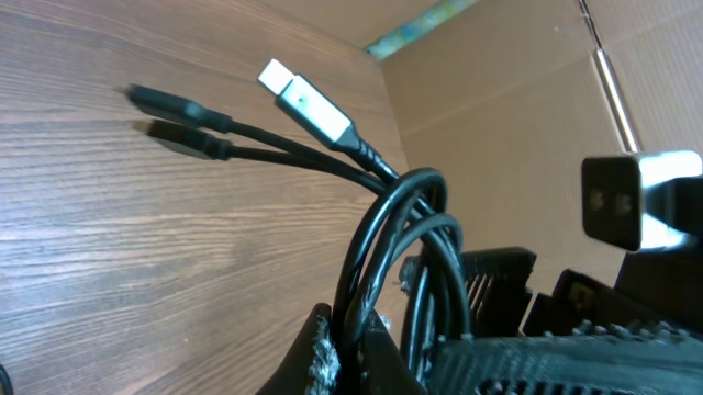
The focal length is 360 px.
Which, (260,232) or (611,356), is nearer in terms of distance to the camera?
(611,356)

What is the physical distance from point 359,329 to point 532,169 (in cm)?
74.5

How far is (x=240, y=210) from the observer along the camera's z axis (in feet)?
1.599

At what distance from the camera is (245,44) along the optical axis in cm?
58.3

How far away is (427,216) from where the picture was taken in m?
0.106

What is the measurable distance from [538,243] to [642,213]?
0.638 meters

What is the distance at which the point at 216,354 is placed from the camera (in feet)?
1.342

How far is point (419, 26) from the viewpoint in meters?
0.861

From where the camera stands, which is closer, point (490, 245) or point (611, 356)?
point (611, 356)

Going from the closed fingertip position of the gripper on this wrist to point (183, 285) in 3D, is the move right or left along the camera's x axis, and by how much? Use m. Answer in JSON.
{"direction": "left", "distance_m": 0.190}

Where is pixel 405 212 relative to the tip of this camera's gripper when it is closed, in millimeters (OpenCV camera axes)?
(15, -30, 3)

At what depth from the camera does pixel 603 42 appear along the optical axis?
0.645 m

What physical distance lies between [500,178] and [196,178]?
1.970ft

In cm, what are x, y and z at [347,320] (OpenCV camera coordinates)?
(-0.1, 2.7, 8.0)

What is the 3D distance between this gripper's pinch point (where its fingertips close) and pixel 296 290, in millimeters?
448

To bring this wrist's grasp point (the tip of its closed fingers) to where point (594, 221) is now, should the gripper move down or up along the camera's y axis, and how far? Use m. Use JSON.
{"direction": "up", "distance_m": 0.022}

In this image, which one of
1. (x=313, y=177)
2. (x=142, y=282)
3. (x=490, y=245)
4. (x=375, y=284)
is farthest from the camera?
(x=490, y=245)

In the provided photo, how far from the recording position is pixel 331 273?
590 millimetres

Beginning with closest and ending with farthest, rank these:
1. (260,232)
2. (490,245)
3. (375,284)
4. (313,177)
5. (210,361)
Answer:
(375,284), (210,361), (260,232), (313,177), (490,245)

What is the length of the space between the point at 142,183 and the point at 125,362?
185 mm

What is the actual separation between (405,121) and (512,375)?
838 millimetres

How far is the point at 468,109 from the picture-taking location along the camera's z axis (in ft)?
2.634

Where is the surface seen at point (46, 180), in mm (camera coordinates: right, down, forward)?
(-288, -16, 332)

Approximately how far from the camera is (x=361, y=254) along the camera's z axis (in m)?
0.087

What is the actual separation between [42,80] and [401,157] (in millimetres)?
690

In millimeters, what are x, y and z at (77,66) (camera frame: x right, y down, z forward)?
(-296, -141, 379)

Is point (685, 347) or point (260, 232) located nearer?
point (685, 347)
